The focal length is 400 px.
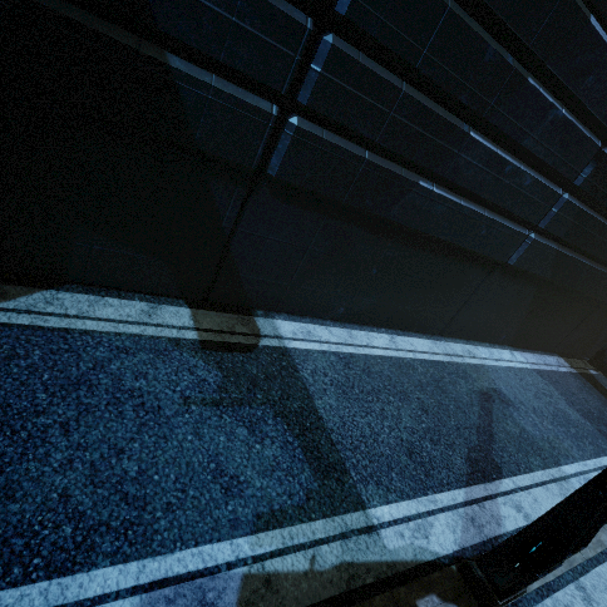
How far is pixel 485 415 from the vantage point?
7.76 metres

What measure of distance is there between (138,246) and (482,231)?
6.02 metres

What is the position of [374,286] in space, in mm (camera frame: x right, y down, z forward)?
(1379, -303, 7780)

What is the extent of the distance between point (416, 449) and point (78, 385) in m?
4.65

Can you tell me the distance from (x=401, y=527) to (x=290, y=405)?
2.05 meters

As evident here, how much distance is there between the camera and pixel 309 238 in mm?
6481

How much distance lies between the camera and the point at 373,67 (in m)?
5.00

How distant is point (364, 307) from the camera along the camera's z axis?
807 cm

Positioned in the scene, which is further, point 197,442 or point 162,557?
point 197,442

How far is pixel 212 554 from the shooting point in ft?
11.4

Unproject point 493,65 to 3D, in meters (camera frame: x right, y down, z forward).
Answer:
(2.57, -3.19, 5.55)

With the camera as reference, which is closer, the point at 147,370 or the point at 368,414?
the point at 147,370

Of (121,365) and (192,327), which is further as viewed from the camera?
(192,327)

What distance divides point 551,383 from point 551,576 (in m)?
7.06

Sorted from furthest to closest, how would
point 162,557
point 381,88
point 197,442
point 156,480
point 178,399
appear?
point 381,88 > point 178,399 > point 197,442 > point 156,480 > point 162,557

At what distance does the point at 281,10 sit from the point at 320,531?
213 inches

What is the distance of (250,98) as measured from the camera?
4713 millimetres

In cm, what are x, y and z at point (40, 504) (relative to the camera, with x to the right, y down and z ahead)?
(-214, 165, 324)

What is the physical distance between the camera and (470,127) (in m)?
6.14

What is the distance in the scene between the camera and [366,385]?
673cm

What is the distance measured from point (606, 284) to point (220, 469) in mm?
11766

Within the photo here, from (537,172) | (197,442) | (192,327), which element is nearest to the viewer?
(197,442)

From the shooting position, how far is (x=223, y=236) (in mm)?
5883
